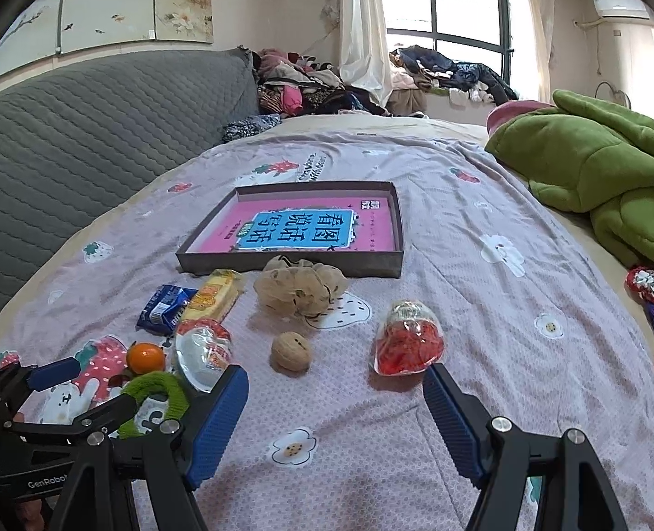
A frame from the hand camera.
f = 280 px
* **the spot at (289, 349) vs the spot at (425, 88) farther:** the spot at (425, 88)
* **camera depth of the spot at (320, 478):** 5.8in
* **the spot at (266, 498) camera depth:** 5.3in
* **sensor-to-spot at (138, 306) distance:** 12.0in
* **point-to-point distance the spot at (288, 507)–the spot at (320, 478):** 1.2in
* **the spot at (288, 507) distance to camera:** 5.1in
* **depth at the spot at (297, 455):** 6.2in
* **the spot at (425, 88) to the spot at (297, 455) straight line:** 116.7in
